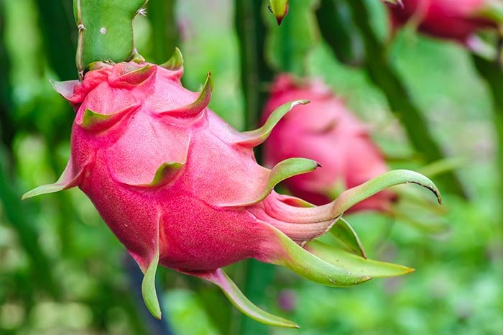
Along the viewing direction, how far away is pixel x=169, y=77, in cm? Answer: 50.5 cm
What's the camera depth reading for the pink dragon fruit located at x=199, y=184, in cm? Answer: 47.2 cm
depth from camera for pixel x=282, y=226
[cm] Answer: 48.0 cm
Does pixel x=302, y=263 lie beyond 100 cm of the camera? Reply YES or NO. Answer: NO
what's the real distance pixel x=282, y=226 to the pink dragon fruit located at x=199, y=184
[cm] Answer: 3.9 cm
